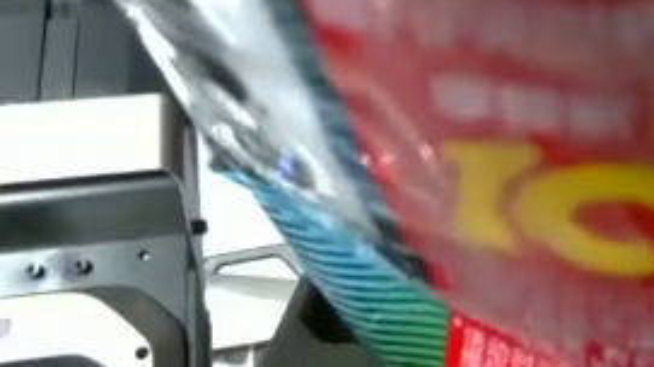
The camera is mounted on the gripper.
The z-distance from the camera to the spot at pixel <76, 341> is 13.8 inches.
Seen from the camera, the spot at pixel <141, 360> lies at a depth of 13.5 inches.
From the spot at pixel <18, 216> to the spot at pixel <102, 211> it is 1.4 inches.
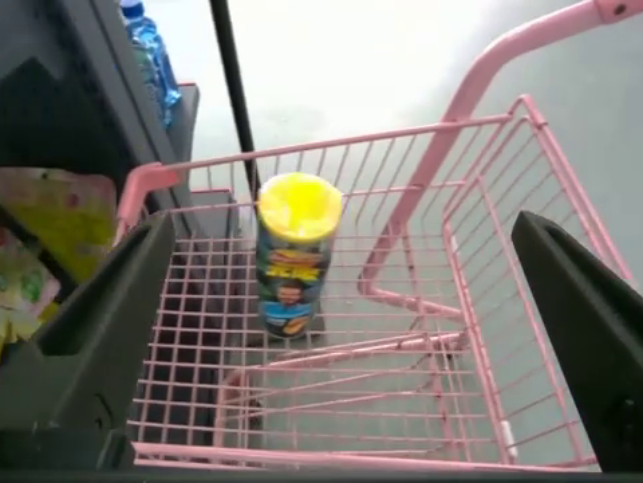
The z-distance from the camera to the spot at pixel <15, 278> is 15.5 inches.
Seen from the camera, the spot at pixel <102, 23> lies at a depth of 15.9 inches.
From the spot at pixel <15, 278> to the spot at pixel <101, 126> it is 6.6 inches.
